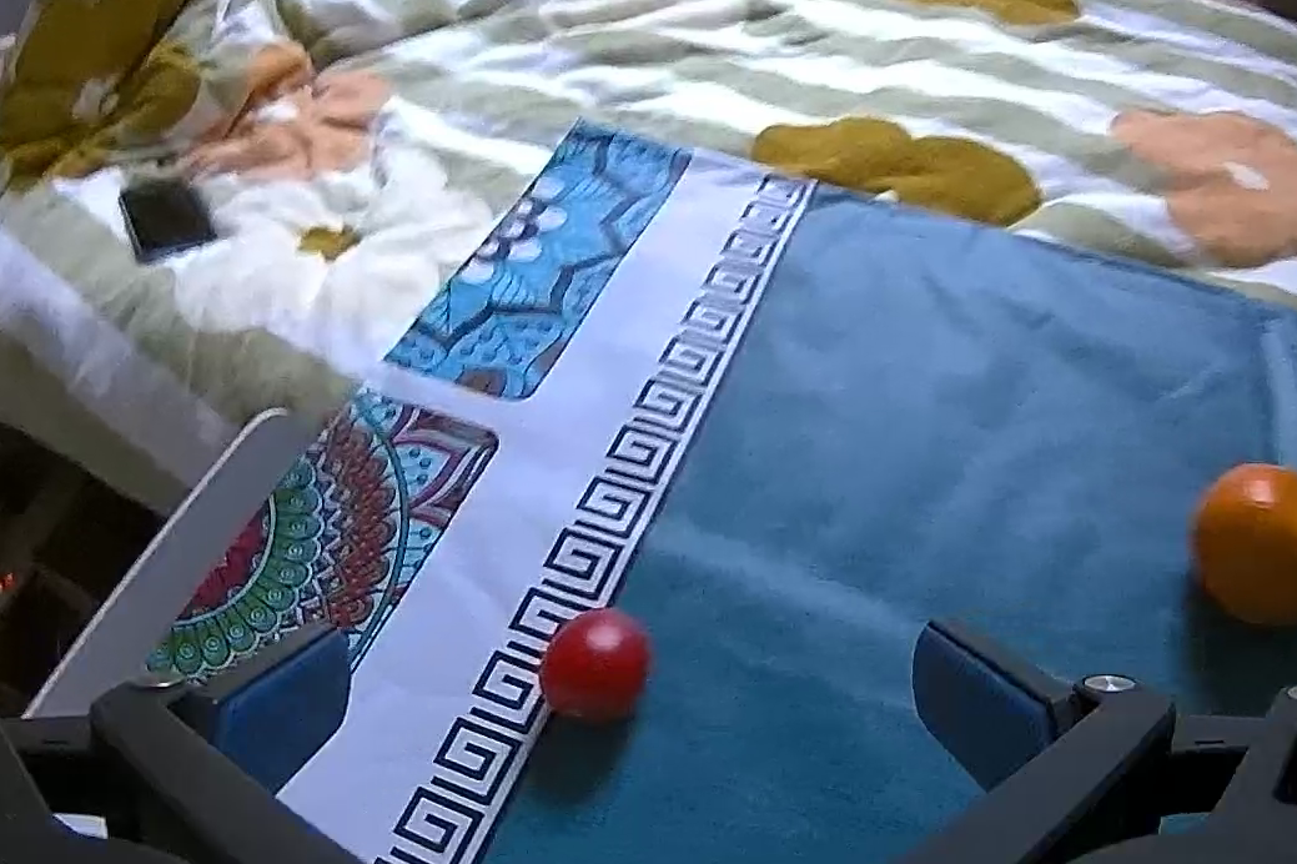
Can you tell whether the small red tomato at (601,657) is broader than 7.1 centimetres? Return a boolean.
False
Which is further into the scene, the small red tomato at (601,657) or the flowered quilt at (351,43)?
The flowered quilt
